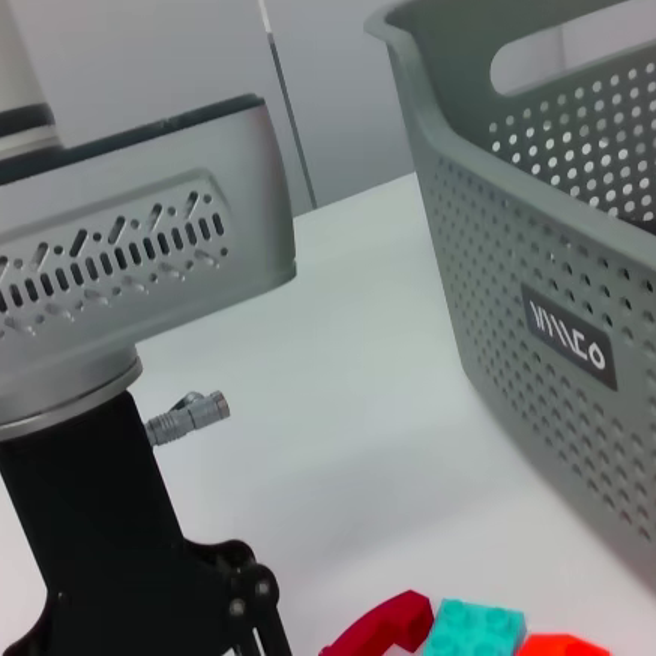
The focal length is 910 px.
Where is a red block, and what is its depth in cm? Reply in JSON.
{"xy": [403, 622], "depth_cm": 34.2}
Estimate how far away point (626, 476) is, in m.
0.315
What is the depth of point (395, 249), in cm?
63.0
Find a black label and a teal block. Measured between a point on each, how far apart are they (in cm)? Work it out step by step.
Black label: at (569, 334), depth ~ 31.0 cm
Teal block: at (469, 629), depth ~ 33.5 cm
Offset in the image plane ~ 11.3 cm
Depth offset = 33.5 - 31.0 = 2.5 cm
Total distance = sqrt(offset in the image plane**2 + depth offset**2) = sqrt(11.3**2 + 2.5**2) = 11.6 cm
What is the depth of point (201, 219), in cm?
22.4
